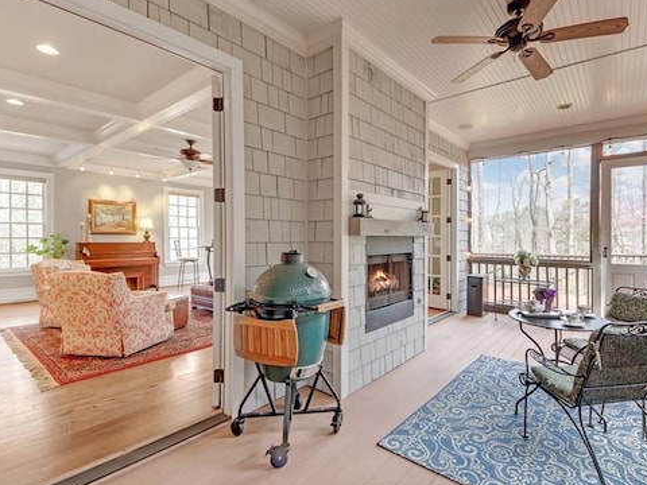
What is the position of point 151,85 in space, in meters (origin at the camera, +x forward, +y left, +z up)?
(4.18, 1.85, 1.72)

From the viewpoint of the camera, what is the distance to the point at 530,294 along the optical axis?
5320mm

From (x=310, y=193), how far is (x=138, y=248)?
6760mm

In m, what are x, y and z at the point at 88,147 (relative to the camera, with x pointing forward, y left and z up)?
(6.49, 3.89, 1.59)

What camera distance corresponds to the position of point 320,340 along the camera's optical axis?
228 cm

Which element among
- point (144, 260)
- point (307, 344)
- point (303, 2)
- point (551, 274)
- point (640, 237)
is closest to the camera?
point (307, 344)

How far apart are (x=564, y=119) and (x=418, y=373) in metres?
4.12

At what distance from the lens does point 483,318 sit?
5365 millimetres

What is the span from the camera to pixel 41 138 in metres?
5.93

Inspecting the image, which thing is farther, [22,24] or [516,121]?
[516,121]

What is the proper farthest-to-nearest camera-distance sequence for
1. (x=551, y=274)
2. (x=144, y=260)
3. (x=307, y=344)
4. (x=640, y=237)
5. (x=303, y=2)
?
(x=144, y=260) → (x=551, y=274) → (x=640, y=237) → (x=303, y=2) → (x=307, y=344)

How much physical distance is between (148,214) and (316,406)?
25.4ft

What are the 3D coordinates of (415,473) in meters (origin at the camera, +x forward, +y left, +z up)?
(1.90, -0.52, -1.29)

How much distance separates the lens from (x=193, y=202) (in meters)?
10.0

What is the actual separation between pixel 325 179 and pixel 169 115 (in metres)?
2.48

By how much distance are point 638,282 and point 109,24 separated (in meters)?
6.11

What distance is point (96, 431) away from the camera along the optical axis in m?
2.52

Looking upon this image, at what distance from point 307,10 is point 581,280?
5.18 m

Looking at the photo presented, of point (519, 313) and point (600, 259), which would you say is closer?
point (519, 313)

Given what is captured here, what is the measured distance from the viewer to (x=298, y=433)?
7.87ft

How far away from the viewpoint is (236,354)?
2.48 metres

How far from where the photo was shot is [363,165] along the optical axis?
3156mm
